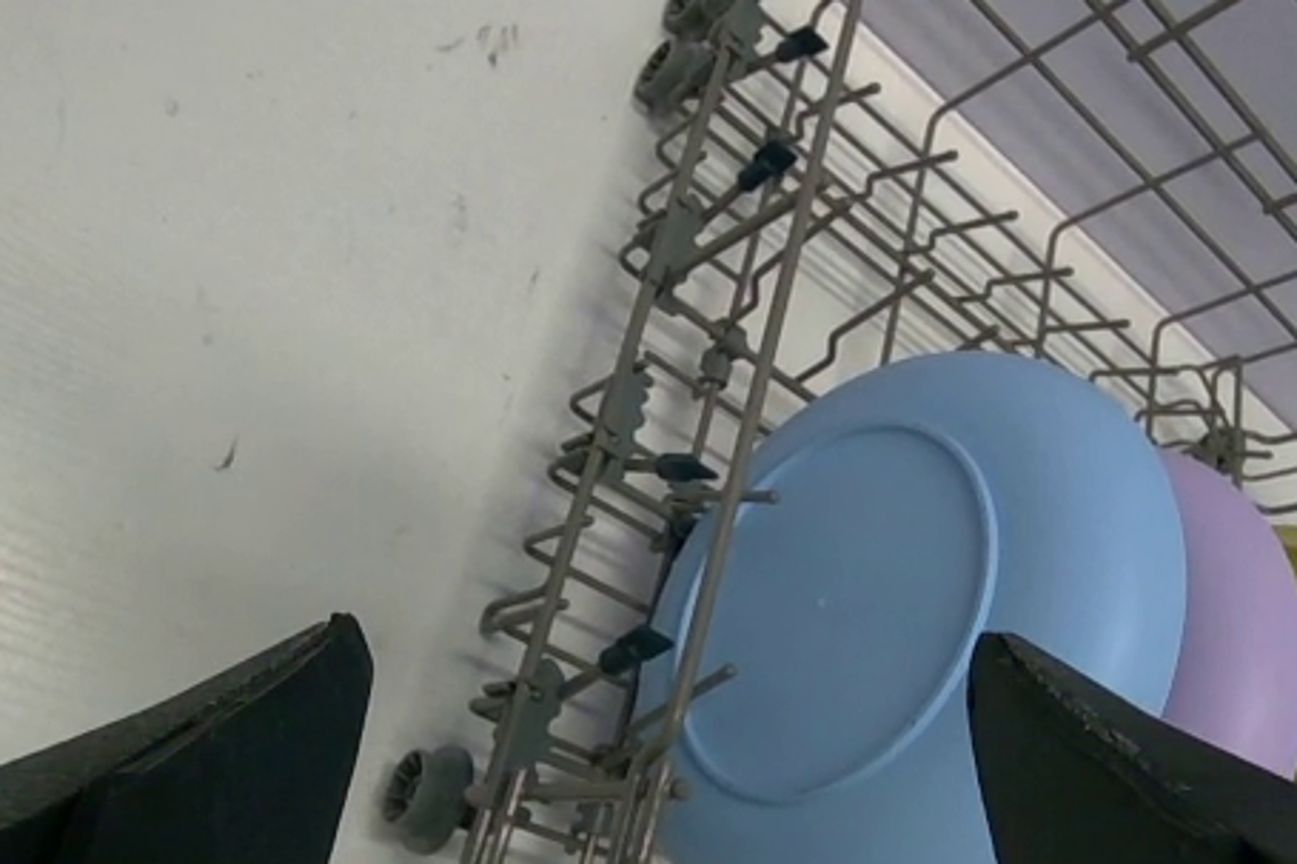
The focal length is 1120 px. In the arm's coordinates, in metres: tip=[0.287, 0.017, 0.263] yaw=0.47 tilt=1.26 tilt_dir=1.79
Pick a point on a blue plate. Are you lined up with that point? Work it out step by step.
Blue plate: at (902, 657)
Going straight down, the gripper lands at: (181, 758)
Offset right in the image ≈ 0.127 m
Offset up in the image ≈ 0.023 m
Image right, in the arm's axes = (cos(yaw), sin(yaw)) = (cos(0.47), sin(0.47)) = (0.892, 0.453)
Image up, in the arm's axes = (-sin(yaw), cos(yaw)) = (-0.453, 0.892)
Move = offset right * image right + offset up * image up = 0.127 * (0.892, 0.453) + 0.023 * (-0.453, 0.892) = (0.103, 0.078) m
Goal = tip + move = (0.287, 0.017) + (0.103, 0.078) = (0.390, 0.095) m
Distance to move = sqrt(0.103^2 + 0.078^2) = 0.129 m
Lined up (within 0.02 m)? 0.129 >= 0.02, so no
